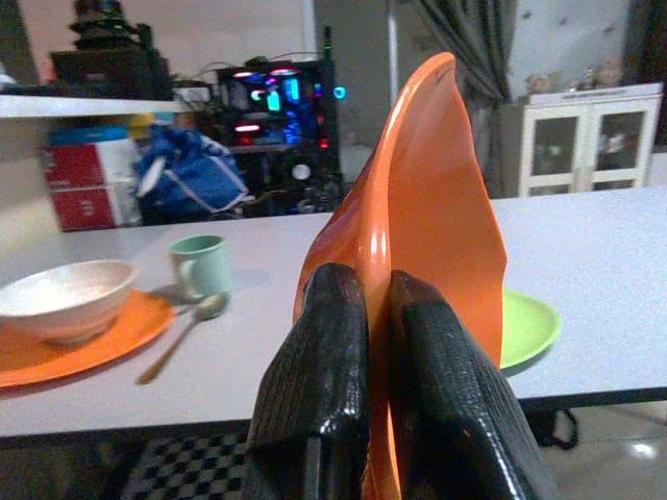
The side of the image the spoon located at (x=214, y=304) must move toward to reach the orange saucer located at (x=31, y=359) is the left.
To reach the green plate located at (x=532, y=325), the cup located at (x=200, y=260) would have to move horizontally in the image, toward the right.
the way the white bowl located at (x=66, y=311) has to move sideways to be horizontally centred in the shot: right.
